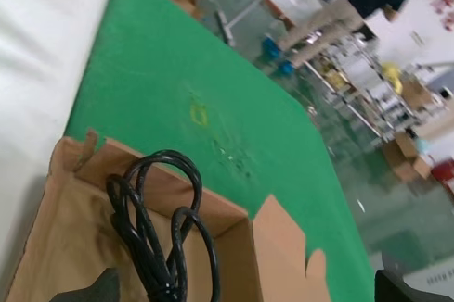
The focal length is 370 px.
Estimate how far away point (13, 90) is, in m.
0.33
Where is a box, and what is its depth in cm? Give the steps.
Location: (408, 166)
Edges: (391, 141), (418, 177)
Apparent size = √((418 − 391)² + (177 − 141)²) = 45 px
Physical size ≈ 61.1 cm
Depth = focal length × physical size / apparent size = 370 × 61.1 / 45 = 502.4 cm
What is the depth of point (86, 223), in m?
0.30
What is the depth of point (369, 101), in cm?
509.1
